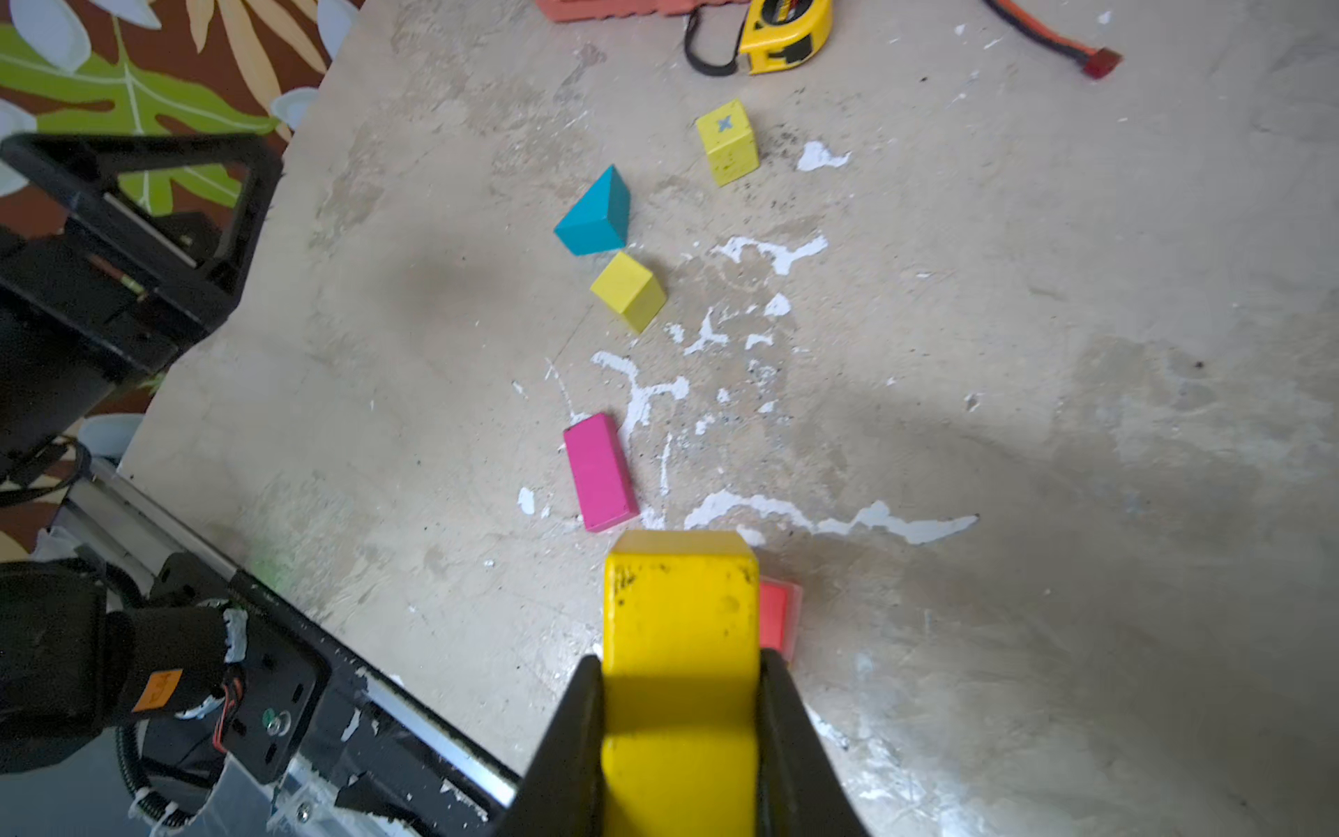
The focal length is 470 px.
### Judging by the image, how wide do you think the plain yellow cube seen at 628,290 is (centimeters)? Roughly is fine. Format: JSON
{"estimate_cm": 4}

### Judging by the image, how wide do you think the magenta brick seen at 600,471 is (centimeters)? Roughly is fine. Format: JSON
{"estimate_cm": 3}

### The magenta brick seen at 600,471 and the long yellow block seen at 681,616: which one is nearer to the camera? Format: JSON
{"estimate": "long yellow block"}

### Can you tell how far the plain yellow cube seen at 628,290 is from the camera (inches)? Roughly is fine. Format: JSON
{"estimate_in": 11}

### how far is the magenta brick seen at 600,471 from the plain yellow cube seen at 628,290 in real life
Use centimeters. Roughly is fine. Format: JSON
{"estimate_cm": 10}

